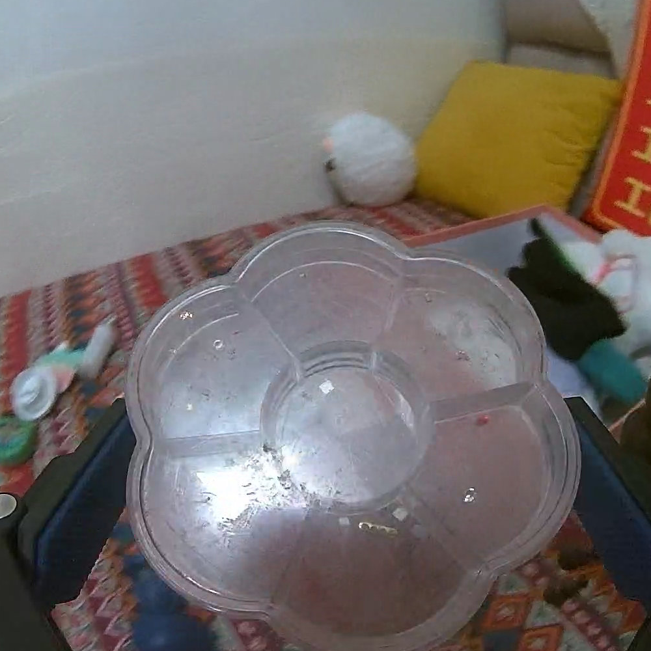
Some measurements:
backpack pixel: Not visible
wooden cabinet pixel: No wooden cabinet in view
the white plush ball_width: 0.167 metres
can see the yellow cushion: Yes
